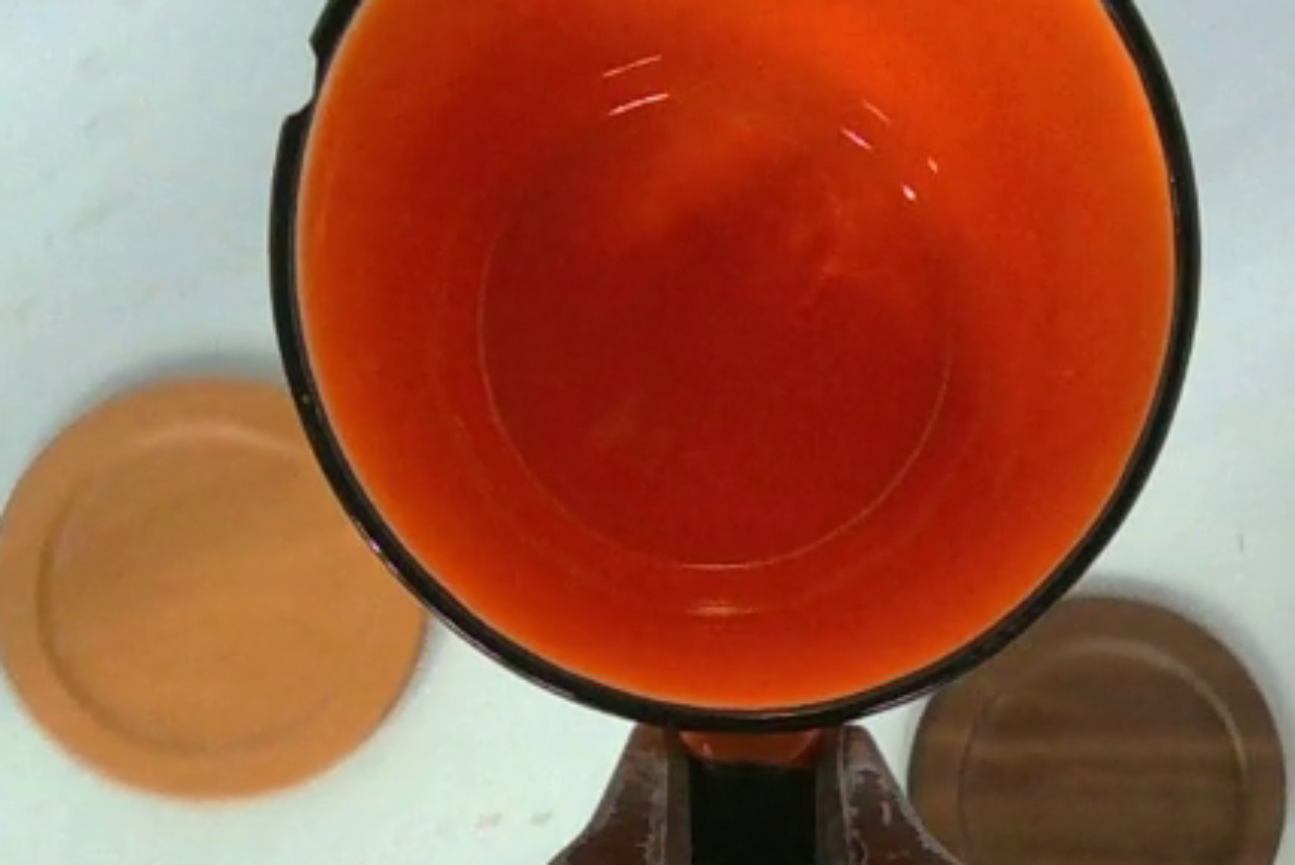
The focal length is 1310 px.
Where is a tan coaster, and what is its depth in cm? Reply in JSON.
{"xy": [195, 590], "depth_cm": 27.6}
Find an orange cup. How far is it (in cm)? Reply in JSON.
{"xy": [732, 277], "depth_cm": 15.7}
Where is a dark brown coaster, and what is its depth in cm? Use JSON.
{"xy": [1111, 778], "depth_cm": 30.1}
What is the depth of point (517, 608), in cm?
13.0
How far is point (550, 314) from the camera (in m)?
0.15
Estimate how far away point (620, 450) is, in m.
0.16
